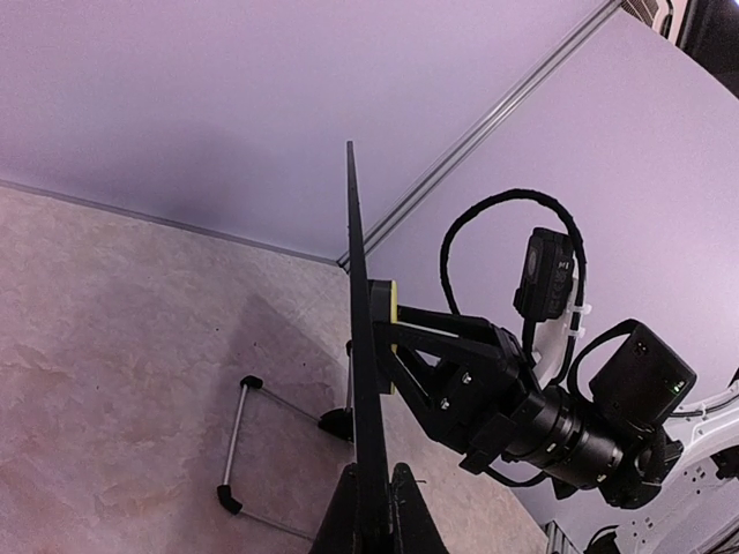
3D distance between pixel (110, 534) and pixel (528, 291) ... 301mm.
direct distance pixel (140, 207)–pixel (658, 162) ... 916mm.
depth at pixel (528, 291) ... 230mm.
